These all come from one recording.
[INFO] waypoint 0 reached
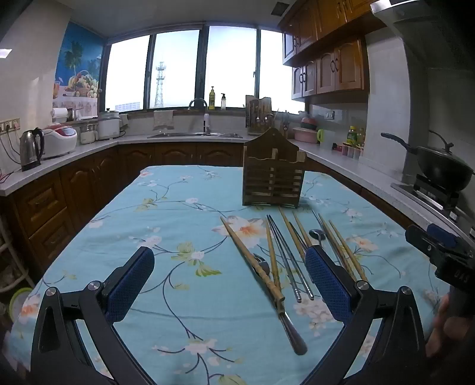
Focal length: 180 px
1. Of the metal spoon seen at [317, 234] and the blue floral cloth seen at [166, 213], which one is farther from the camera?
The blue floral cloth is farther.
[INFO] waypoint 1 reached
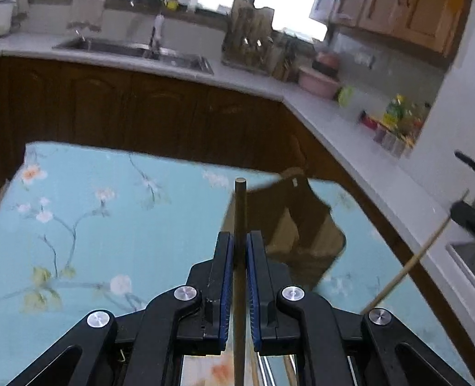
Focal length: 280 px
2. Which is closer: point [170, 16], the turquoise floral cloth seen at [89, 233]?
The turquoise floral cloth seen at [89, 233] sits closer.
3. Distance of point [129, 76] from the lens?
Its depth is about 109.5cm.
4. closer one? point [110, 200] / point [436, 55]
Should be point [110, 200].
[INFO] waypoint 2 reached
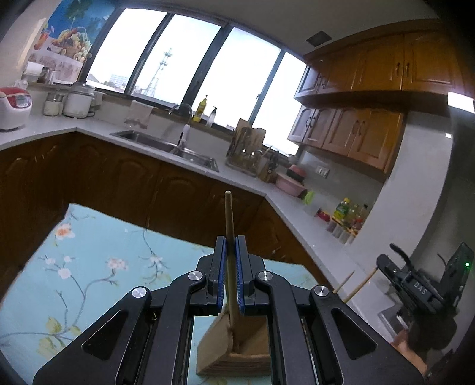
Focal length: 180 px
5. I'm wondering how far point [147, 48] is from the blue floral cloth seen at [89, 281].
It's about 202.3cm.
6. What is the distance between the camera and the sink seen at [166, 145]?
136.7cm, roughly.
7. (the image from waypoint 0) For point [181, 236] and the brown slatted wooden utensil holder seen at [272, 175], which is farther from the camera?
Probably the brown slatted wooden utensil holder seen at [272, 175].
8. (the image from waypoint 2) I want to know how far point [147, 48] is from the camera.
Depth: 127.1cm.
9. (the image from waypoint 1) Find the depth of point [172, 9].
It's 139.2cm away.
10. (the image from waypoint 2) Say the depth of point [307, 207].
Somewhere near 119.5cm.
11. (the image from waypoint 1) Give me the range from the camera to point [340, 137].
101.9cm or so.
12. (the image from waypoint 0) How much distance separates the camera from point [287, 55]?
Its depth is about 147.8cm.
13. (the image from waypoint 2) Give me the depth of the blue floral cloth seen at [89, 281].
Roughly 23.4cm from the viewpoint.
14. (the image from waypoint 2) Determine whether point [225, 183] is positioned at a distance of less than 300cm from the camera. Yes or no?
yes
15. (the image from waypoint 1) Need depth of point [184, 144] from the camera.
Close to 135.7cm.
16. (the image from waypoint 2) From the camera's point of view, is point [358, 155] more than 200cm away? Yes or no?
no
